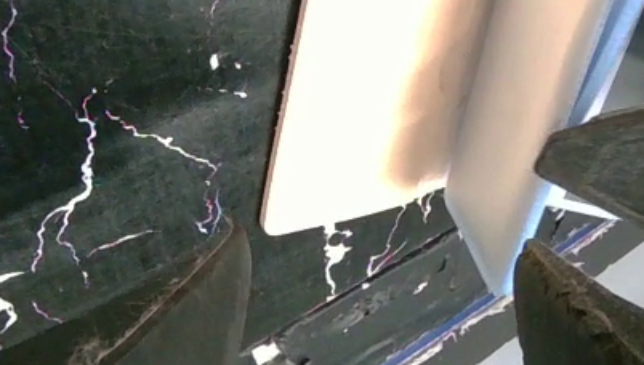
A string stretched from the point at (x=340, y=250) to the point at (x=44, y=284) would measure 0.098 m.
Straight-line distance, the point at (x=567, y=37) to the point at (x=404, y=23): 0.046 m.
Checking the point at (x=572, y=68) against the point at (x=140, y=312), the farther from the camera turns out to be the point at (x=572, y=68).
